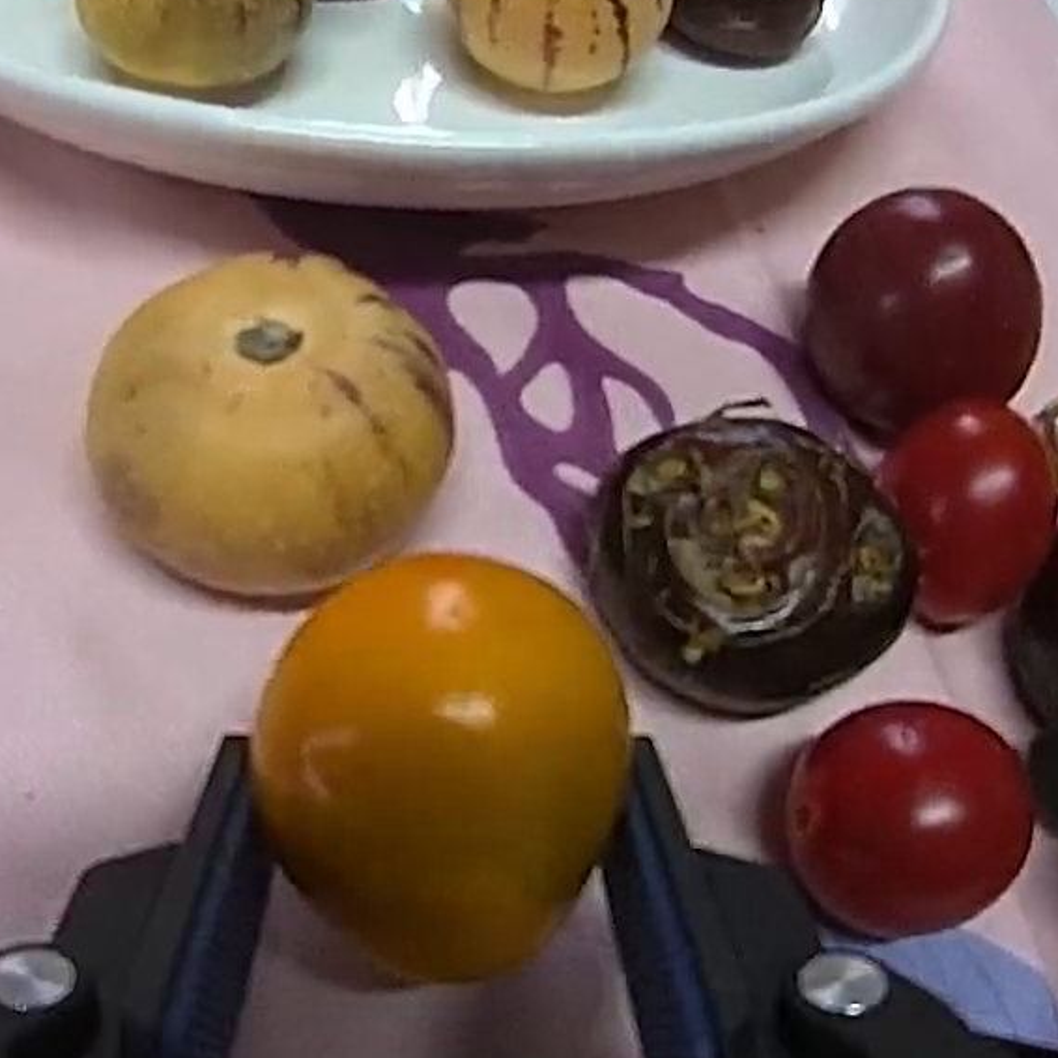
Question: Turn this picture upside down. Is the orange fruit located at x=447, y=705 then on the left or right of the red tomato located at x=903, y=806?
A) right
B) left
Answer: A) right

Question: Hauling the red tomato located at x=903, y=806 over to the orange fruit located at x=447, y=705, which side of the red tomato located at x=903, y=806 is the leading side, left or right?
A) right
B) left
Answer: B) left

